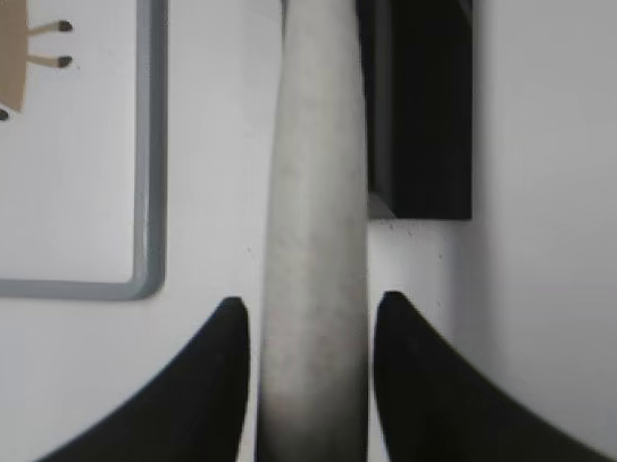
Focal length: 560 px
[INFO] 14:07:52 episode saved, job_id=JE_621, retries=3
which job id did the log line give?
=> JE_621
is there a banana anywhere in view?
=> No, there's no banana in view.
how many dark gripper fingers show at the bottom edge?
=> There are two gripper fingers.
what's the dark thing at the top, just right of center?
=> a black rectangular object
Could you figure out which of the spot at (557, 178) and the spot at (142, 360) is farther away? Reply in plain English.
=> The spot at (142, 360), it's more distant.
How far apart are the point at pixel (425, 87) and the point at pixel (313, 177) in real space, point to point? Reply in plain English.
=> Approximately 6 inches.
In this picture, how far from the camera is the point at pixel (313, 177)? Reply in plain English.
=> Its depth is about 4 inches.
